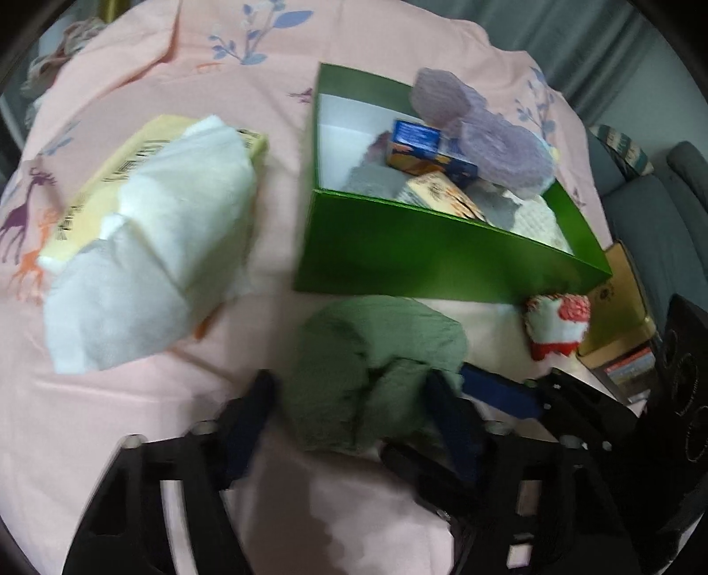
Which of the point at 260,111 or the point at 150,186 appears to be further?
the point at 260,111

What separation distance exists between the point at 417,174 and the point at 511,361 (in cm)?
15.3

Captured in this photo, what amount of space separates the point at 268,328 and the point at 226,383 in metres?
0.035

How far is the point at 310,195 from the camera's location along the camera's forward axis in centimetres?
9.1

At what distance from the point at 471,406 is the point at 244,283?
122 mm

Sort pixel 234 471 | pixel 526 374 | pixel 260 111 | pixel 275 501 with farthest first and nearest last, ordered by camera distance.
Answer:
1. pixel 260 111
2. pixel 526 374
3. pixel 275 501
4. pixel 234 471

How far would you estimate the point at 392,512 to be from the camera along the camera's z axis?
10.0 cm

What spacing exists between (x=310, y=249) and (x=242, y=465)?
0.087 metres

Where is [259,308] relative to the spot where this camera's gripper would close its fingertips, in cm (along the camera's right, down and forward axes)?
(-4.7, -3.2, 0.4)

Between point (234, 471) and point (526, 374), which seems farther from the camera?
point (526, 374)

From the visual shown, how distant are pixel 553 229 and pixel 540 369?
0.385 feet

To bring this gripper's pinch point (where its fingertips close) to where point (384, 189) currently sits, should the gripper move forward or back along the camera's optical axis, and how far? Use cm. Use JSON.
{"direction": "forward", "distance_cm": 2.6}

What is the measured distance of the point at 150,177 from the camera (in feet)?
0.266

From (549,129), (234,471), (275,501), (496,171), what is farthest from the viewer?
(549,129)

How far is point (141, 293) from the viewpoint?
6.8 cm

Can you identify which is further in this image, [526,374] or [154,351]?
[526,374]

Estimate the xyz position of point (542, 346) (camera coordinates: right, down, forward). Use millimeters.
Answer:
(143, 33, 166)

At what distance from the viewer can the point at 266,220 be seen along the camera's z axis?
159 millimetres

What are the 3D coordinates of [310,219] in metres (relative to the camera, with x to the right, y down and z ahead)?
(-0.015, -0.030, 0.096)

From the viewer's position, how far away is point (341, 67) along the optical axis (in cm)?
17.5

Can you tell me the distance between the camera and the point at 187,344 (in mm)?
114

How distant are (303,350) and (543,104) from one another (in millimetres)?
672

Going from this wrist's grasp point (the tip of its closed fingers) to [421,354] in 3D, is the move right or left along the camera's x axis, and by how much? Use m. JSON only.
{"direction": "right", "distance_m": 0.032}

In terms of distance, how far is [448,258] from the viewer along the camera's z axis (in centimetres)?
12.6

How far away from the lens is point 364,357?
0.114 meters

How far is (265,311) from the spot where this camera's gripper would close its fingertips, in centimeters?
5.3

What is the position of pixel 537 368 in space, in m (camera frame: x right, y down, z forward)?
(0.145, 0.052, 0.172)
